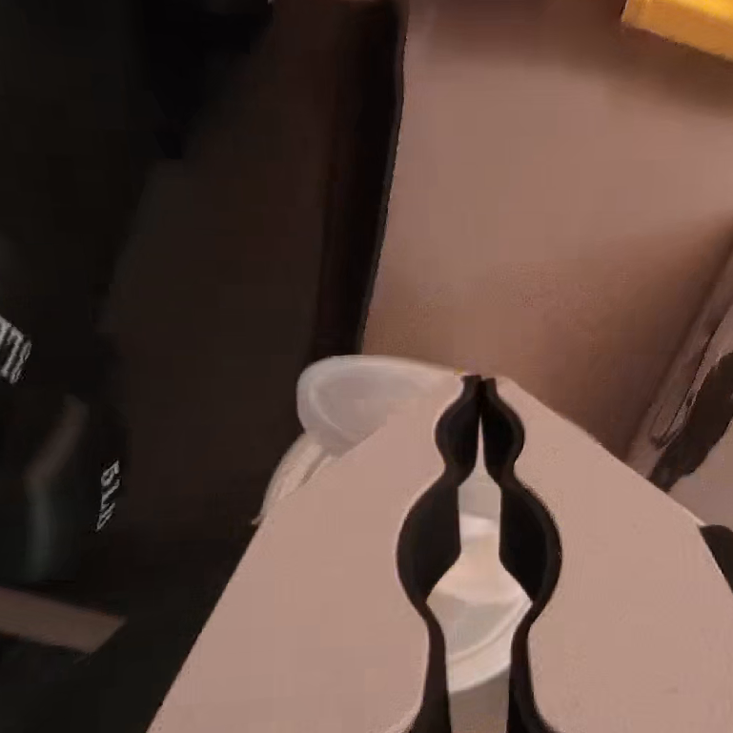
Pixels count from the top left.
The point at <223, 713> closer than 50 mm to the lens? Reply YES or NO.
NO
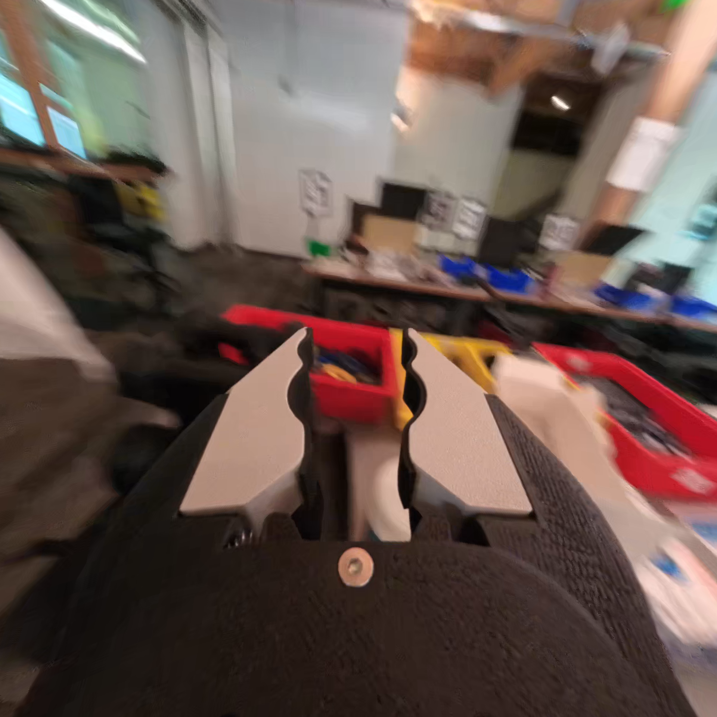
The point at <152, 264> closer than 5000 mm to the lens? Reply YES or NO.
YES
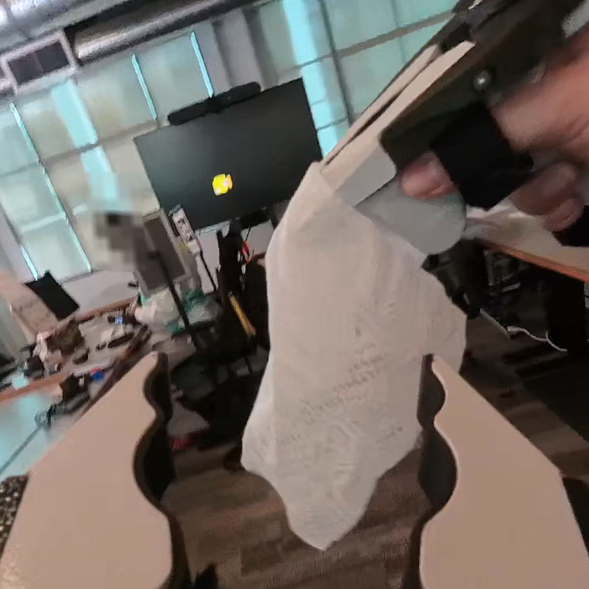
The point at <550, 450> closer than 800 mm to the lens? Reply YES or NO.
NO
